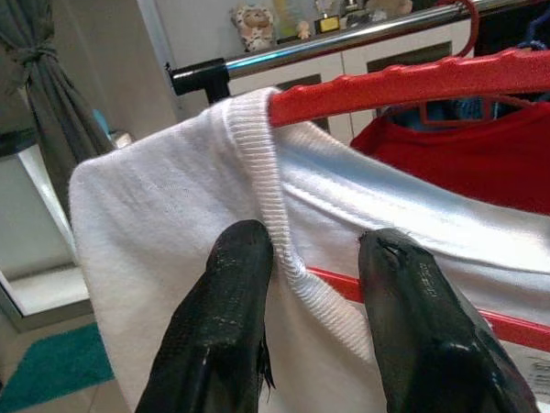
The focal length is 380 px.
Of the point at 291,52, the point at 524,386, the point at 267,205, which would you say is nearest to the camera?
the point at 524,386

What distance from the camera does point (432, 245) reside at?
0.10 metres

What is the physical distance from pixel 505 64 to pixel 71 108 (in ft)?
4.18

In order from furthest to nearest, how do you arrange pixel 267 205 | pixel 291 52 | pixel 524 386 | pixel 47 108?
1. pixel 47 108
2. pixel 291 52
3. pixel 267 205
4. pixel 524 386

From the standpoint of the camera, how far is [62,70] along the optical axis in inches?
45.38

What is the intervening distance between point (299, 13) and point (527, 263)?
3.980 feet

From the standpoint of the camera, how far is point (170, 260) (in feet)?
0.38

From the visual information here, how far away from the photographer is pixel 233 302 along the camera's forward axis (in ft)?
0.22

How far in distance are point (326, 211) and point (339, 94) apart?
0.03 m

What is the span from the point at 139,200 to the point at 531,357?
4.59 inches

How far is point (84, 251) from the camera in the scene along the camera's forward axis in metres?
0.12

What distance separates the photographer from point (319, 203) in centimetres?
10.0

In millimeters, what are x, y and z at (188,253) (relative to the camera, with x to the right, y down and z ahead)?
(-26, 14, 114)

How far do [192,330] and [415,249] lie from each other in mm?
51

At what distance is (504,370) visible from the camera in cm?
6.0

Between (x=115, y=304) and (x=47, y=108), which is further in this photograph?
(x=47, y=108)

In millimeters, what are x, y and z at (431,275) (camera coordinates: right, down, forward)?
(31, 14, 72)

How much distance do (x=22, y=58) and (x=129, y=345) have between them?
4.214ft

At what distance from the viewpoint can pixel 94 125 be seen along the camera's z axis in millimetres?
1158

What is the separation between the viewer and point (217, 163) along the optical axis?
10.1 centimetres

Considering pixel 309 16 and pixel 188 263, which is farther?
pixel 309 16

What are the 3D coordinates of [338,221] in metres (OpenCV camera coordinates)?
(0.017, 0.004, 0.101)

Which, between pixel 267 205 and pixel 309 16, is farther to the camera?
pixel 309 16
